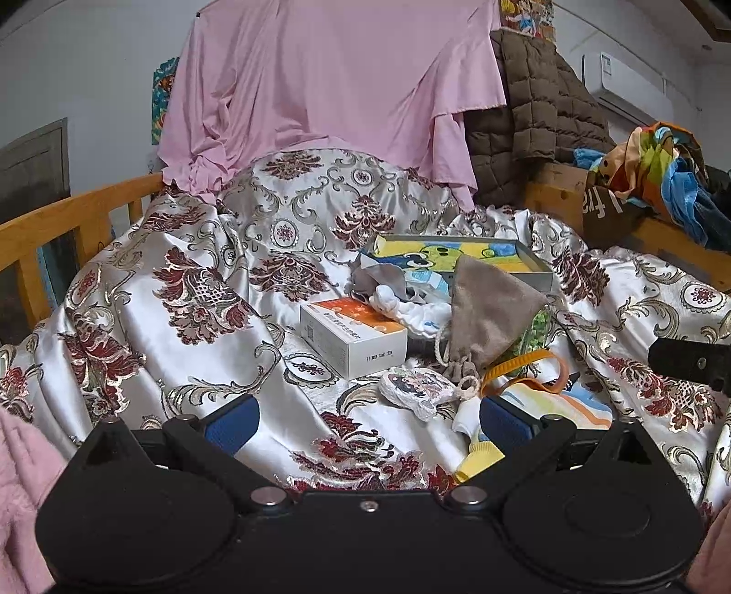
Comparing the spot at pixel x=321, y=39 and the brocade bedspread @ x=182, y=329, the smaller distance from the camera belongs to the brocade bedspread @ x=182, y=329.
The distance from the spot at pixel x=593, y=82 to the brocade bedspread @ x=182, y=329 is 206 cm.
The z-distance from the camera to the spot at pixel x=578, y=248 is 66 cm.
The straight-line distance between the spot at pixel x=333, y=167 and the spot at pixel x=578, y=248 is 67 cm.
In this image, the depth of the spot at pixel x=333, y=167 is roughly 88 cm.
Seen from the camera, the spot at pixel x=593, y=82 lies at a depth of 120 cm.
The camera is separated from the spot at pixel x=224, y=72 by 97 cm.
